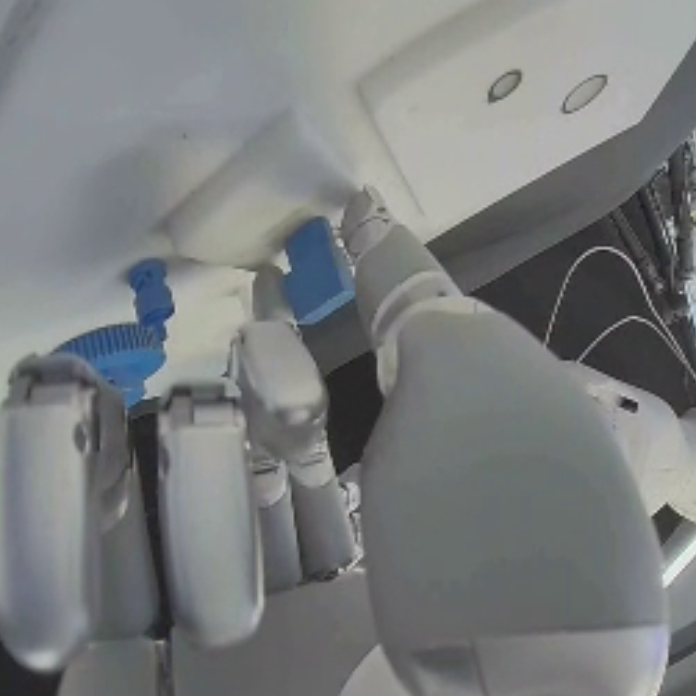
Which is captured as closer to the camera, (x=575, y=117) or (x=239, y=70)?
(x=239, y=70)

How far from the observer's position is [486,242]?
31.9 centimetres

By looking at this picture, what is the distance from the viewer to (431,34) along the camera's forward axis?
0.269ft

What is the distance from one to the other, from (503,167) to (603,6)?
9.0 centimetres

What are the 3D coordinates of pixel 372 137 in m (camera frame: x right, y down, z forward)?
(0.008, -0.055, 0.115)

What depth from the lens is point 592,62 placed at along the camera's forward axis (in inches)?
4.01

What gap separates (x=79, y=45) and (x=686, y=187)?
2.515ft

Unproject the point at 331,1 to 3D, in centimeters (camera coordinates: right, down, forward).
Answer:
(-0.4, -5.7, 6.4)

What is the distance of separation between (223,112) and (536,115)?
11.8 centimetres

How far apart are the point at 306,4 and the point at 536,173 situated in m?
0.182

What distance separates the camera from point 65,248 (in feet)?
0.287

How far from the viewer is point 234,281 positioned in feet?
0.560

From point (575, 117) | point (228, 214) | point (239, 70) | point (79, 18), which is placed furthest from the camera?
point (575, 117)

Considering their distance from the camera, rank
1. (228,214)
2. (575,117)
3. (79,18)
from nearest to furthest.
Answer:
(79,18) → (228,214) → (575,117)

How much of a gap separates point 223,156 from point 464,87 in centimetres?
7.0

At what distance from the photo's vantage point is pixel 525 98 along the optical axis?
0.112m

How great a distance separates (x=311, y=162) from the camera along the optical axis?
103 millimetres

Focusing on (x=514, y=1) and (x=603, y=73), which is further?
(x=603, y=73)

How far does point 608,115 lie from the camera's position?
151mm

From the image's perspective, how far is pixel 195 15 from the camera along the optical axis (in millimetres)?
54

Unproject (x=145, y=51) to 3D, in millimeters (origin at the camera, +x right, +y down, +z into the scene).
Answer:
(-38, -44, 55)

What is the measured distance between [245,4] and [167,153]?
3.7cm

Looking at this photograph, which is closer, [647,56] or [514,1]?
[514,1]
